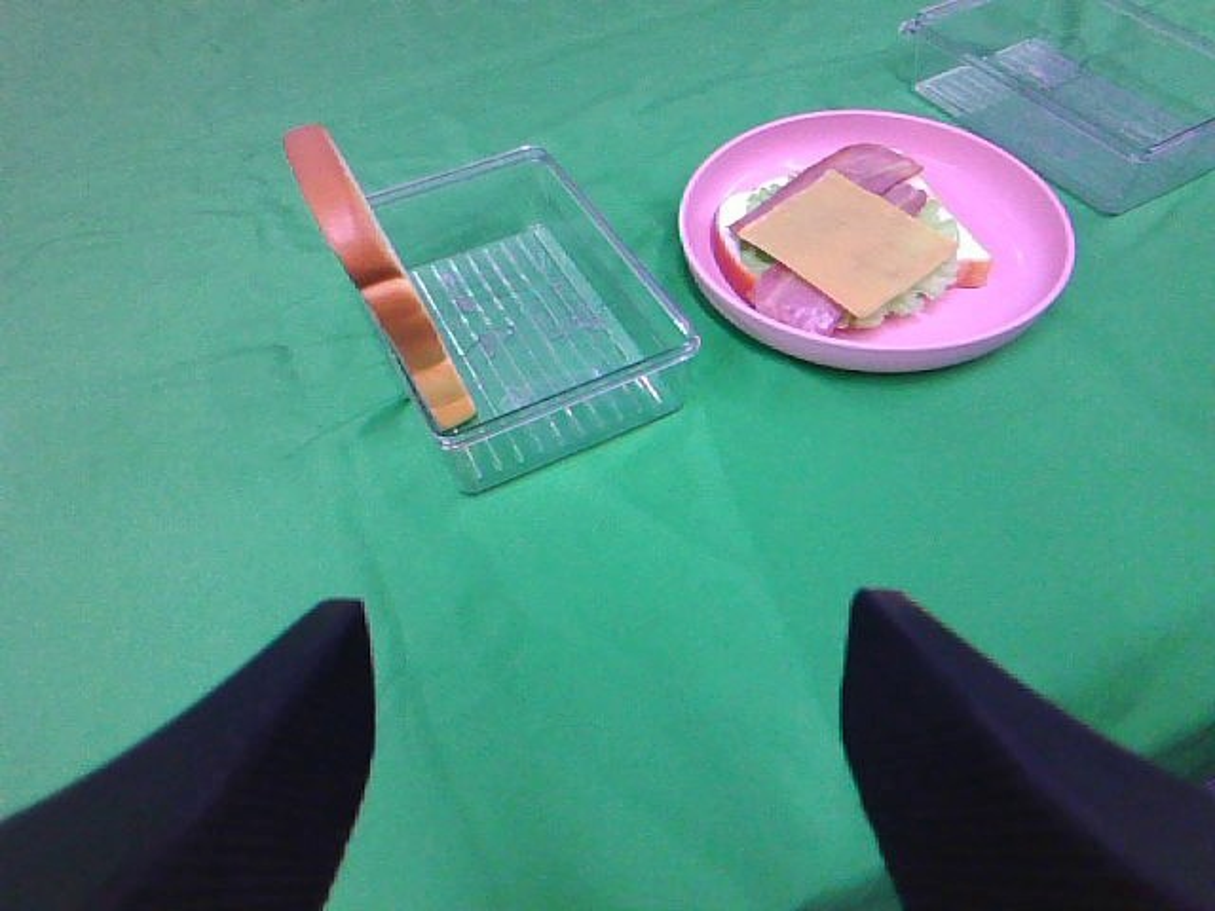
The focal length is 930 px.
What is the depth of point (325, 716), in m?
0.101
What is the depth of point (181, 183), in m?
0.625
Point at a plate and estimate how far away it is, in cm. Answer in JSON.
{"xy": [1001, 200], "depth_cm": 54.7}
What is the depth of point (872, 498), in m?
0.433
